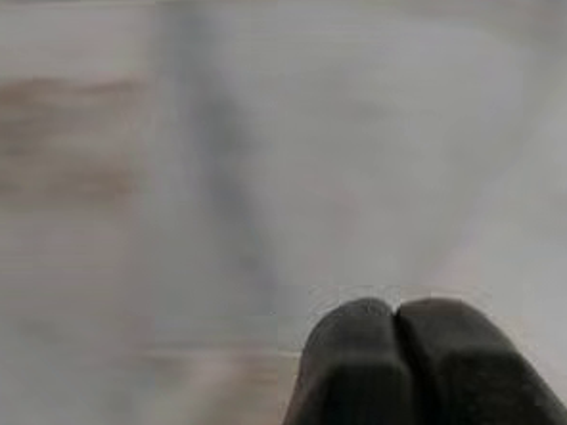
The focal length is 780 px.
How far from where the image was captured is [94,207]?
0.752 meters

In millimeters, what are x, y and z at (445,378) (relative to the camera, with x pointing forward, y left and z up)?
(69, -15, -15)

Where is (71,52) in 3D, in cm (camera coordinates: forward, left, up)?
(79.1, 21.3, 15.9)

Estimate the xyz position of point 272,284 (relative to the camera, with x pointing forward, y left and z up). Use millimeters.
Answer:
(664, 9, -63)

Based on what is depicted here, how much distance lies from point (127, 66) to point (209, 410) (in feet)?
1.161

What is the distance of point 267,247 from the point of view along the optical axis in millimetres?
684

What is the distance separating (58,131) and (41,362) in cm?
23.0

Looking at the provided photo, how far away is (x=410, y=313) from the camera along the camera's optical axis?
8.5 centimetres

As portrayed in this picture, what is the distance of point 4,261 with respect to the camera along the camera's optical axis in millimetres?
759

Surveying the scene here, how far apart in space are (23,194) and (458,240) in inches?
16.71

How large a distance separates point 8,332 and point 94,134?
20.9 cm

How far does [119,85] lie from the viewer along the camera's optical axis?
777 millimetres

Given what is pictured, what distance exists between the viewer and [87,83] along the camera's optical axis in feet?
2.570

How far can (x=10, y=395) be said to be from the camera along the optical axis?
71.0cm

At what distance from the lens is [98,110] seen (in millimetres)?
776

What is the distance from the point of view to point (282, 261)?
0.672m

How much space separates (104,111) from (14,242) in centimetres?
15.6

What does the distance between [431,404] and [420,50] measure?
0.721 metres
